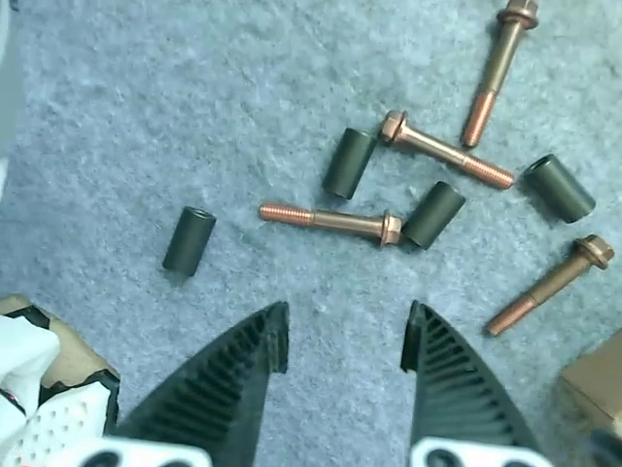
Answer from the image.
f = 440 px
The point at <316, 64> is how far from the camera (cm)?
23.4 centimeters
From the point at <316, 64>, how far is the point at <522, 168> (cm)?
12.3 centimeters
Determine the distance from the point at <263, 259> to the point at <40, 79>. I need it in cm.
15.6 centimeters
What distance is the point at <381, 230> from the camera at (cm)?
22.8 centimeters
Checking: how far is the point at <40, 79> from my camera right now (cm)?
23.8 centimeters
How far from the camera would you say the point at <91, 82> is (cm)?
23.7 centimeters
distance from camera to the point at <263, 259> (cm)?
24.2 centimeters
